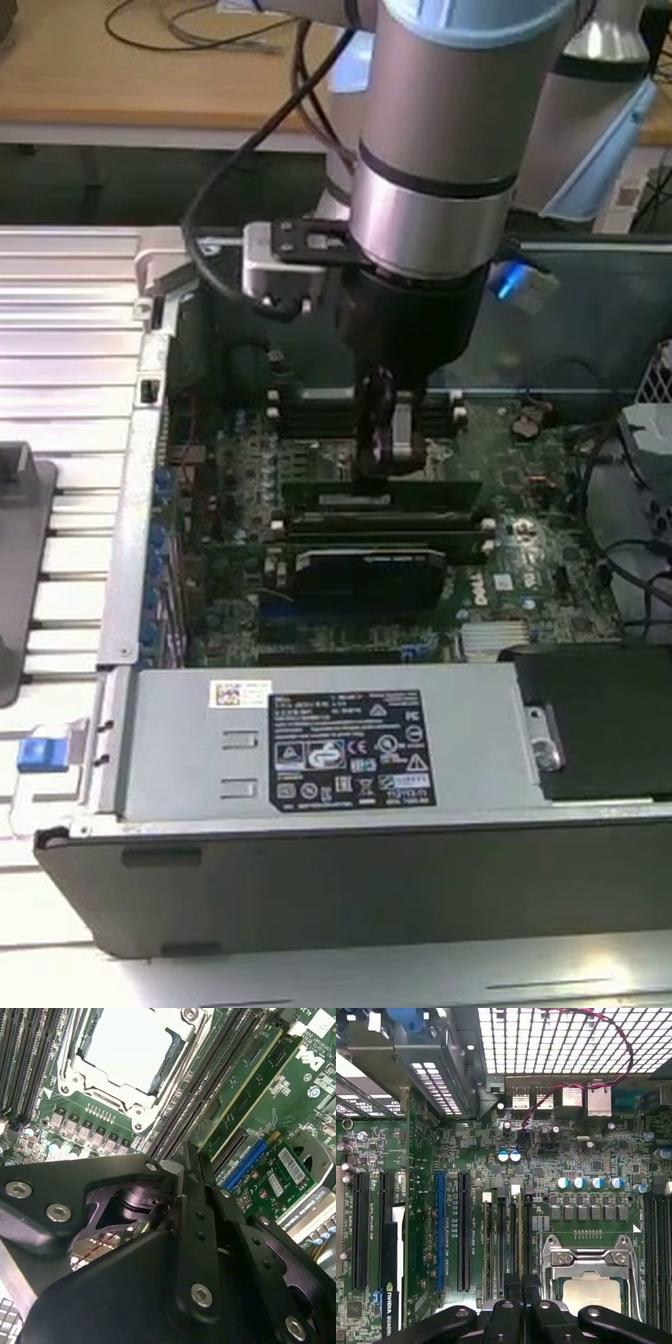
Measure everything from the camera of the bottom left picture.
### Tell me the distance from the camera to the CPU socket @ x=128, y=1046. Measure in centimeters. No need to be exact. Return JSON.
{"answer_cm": 17}

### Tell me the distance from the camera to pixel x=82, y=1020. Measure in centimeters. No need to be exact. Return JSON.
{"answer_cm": 16}

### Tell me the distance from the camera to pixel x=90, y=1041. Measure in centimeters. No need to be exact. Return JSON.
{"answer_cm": 17}

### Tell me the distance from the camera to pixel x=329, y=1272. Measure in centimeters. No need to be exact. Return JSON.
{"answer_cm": 25}

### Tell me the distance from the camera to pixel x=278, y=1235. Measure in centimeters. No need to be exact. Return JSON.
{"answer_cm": 12}

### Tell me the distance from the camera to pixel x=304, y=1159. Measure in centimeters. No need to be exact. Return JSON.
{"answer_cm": 16}

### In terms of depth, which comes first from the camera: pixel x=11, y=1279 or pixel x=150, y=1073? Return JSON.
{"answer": "pixel x=11, y=1279"}

